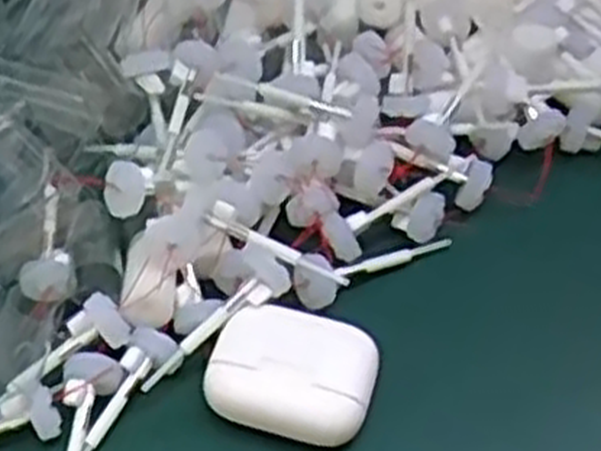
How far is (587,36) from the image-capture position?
1.542 feet

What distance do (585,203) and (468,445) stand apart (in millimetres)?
125

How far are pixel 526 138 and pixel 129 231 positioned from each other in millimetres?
174

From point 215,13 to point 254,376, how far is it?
0.583ft

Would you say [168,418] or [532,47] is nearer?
[168,418]

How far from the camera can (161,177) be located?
39.4 centimetres

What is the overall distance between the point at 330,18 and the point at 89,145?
0.132 meters

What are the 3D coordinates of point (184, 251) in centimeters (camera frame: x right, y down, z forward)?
(-4.3, 1.0, 37.4)

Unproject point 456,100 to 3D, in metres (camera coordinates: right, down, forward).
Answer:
(0.064, -0.051, 0.423)

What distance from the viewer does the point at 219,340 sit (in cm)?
36.7

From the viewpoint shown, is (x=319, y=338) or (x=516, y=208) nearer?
(x=319, y=338)

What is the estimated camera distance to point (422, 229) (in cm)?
41.8

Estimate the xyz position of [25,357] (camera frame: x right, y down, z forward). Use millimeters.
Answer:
(-102, 49, 372)

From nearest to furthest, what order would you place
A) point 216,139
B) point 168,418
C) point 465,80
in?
point 168,418, point 216,139, point 465,80

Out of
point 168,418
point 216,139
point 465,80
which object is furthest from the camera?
point 465,80

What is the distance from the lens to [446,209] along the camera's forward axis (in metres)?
0.423

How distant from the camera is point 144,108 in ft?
1.371

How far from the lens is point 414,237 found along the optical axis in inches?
16.51

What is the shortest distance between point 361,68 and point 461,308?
4.23 inches

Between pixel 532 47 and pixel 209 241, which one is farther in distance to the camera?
pixel 532 47

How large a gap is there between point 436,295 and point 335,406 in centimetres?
8.2

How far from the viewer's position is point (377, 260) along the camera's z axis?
1.329ft

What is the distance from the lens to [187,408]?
363 mm
